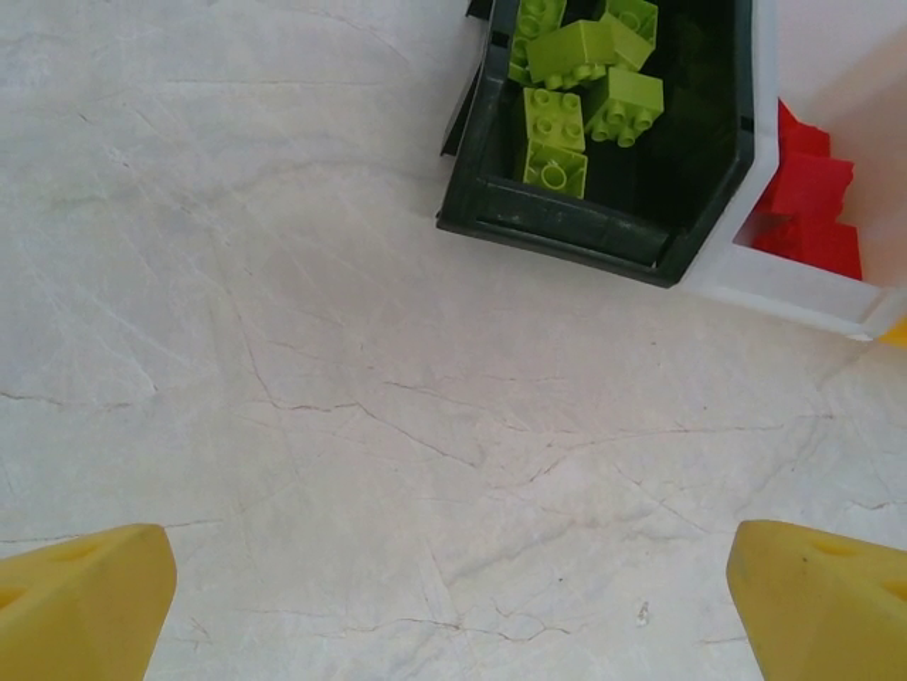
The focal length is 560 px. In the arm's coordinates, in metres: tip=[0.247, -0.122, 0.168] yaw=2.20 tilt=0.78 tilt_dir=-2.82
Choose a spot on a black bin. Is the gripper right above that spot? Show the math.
Black bin: at (567, 234)
Going straight down, the gripper lands at: (343, 523)
Error right in the image ≈ 0.089 m
Error up in the image ≈ 0.123 m
Image right, in the arm's axes = (cos(yaw), sin(yaw)) = (cos(2.20), sin(2.20)) = (-0.589, 0.808)
Image up, in the arm's axes = (-sin(yaw), cos(yaw)) = (-0.808, -0.589)
Move = error right · image right + error up · image up = 0.089 · (-0.589, 0.808) + 0.123 · (-0.808, -0.589) = (-0.152, -0.001) m
New position = tip + move = (0.247, -0.122) + (-0.152, -0.001) = (0.095, -0.123) m
Distance to move = √((-0.152)² + (-0.001)²) = 0.152 m
Lined up (within 0.02 m)? 0.152 ≥ 0.02, so no
